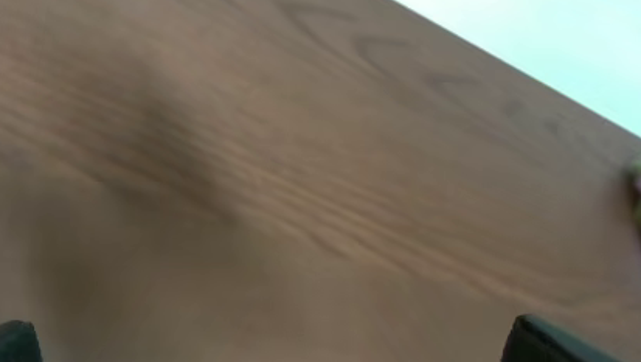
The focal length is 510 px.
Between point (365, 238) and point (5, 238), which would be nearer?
point (5, 238)

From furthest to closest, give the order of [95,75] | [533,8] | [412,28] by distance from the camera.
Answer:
1. [533,8]
2. [412,28]
3. [95,75]

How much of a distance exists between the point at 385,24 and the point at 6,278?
18.49 inches

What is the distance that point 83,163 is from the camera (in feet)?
1.055

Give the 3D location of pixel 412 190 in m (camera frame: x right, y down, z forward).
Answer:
(0.087, 0.009, 0.502)

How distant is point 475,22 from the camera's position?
26.58 inches

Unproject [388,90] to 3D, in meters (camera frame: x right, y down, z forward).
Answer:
(0.071, -0.096, 0.542)

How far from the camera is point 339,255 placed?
418 millimetres

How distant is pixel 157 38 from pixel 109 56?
1.88 inches

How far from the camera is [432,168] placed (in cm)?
53.3

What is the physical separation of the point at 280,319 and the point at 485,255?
0.254 meters

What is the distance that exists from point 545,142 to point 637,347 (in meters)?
0.259

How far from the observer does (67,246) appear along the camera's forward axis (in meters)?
0.297

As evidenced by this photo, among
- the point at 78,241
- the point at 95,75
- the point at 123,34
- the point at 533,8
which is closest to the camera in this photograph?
the point at 78,241

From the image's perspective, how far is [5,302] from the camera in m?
0.267

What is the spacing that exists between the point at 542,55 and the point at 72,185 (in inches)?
25.95

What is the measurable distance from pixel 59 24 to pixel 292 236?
0.238 m

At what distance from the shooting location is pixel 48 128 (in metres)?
0.317

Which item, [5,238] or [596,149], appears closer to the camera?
[5,238]

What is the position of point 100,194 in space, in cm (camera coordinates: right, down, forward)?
(-14.6, 0.9, 32.0)

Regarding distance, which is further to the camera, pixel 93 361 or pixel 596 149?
pixel 596 149

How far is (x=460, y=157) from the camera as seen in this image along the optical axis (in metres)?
0.569

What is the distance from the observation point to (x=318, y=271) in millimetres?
401
